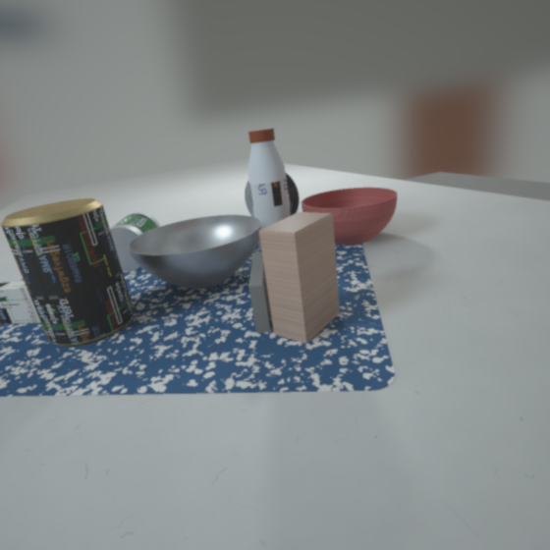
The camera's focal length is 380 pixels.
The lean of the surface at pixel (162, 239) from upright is 22°.
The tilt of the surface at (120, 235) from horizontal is 90°.
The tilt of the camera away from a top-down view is 68°.
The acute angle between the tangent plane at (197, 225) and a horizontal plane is 76°.
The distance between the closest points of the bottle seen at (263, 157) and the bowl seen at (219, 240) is 26 millimeters.
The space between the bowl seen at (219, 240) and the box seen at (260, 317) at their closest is 13 millimeters.
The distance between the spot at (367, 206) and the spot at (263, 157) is 131 millimeters.
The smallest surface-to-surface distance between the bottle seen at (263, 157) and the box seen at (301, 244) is 160 millimeters.
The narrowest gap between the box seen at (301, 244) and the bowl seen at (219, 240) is 72 millimeters.
